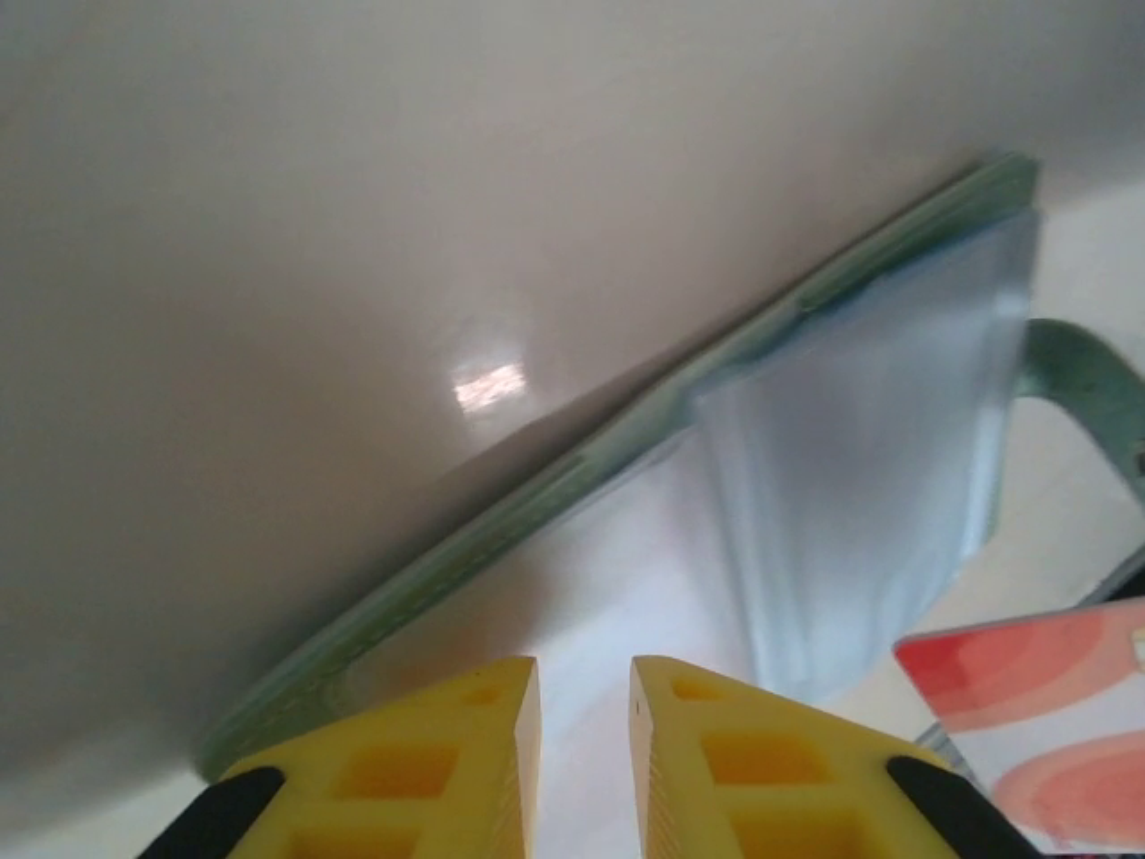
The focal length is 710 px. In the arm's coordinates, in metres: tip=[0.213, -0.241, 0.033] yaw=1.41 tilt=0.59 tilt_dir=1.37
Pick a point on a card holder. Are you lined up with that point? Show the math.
Card holder: pixel (537, 510)
Going straight down, the gripper lands at: (531, 629)
Gap right in the image ≈ 0.002 m
Gap up in the image ≈ 0.020 m
Image right, in the arm's axes = (cos(yaw), sin(yaw)) = (cos(1.41), sin(1.41)) = (0.160, 0.987)
Image up, in the arm's axes = (-sin(yaw), cos(yaw)) = (-0.987, 0.160)
Move = gap right × image right + gap up × image up = 0.002 × (0.160, 0.987) + 0.020 × (-0.987, 0.160) = (-0.019, 0.005) m
Goal = tip + move = (0.213, -0.241) + (-0.019, 0.005) = (0.194, -0.236) m
Distance to move = √((-0.019)² + 0.005²) = 0.01965 m
Lined up (within 0.02 m)? 0.01965 < 0.02, so yes
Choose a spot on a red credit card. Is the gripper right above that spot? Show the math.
Red credit card: pixel (1047, 716)
Going straight down, the gripper lands at: (531, 629)
Gap right in the image ≈ 0.073 m
Gap up in the image ≈ -0.025 m
Image right, in the arm's axes = (cos(yaw), sin(yaw)) = (cos(1.41), sin(1.41)) = (0.160, 0.987)
Image up, in the arm's axes = (-sin(yaw), cos(yaw)) = (-0.987, 0.160)
Move = gap right × image right + gap up × image up = 0.073 × (0.160, 0.987) + (-0.025) × (-0.987, 0.160) = (0.036, 0.068) m
Goal = tip + move = (0.213, -0.241) + (0.036, 0.068) = (0.249, -0.173) m
Distance to move = √(0.036² + 0.068²) = 0.077 m
Lined up (within 0.02 m)? 0.077 ≥ 0.02, so no
